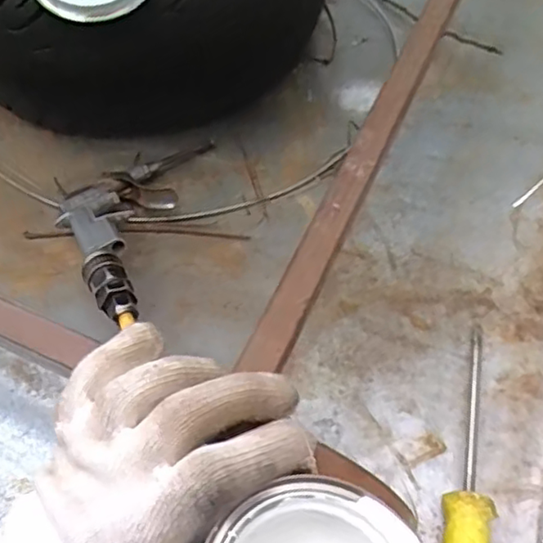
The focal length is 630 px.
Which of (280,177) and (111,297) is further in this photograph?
(280,177)

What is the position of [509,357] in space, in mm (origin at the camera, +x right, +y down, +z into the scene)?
(146, 55, 410)

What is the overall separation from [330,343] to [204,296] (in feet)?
0.297

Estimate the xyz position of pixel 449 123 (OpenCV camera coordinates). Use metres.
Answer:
(0.140, -0.117, 0.535)

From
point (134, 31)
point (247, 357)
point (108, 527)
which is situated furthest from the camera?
point (134, 31)

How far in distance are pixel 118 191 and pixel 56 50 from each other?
10.5 cm

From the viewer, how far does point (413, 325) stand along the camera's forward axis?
0.422 meters

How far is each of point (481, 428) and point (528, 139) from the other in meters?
0.254

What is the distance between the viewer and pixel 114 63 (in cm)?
41.8

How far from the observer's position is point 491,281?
444 mm

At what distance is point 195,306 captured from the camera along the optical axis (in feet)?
1.385

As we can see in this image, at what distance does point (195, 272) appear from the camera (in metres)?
0.440

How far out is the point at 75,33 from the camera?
1.232 ft

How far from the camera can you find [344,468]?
0.934ft

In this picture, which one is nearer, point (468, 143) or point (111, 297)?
point (111, 297)

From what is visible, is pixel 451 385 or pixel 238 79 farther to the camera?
pixel 238 79

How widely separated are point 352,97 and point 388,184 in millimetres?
96

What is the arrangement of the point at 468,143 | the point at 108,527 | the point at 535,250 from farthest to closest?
1. the point at 468,143
2. the point at 535,250
3. the point at 108,527

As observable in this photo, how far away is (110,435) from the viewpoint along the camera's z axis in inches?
10.38

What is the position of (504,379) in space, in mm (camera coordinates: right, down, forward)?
(140, 66, 400)

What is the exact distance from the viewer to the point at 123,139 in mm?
507

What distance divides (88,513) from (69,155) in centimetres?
32.7
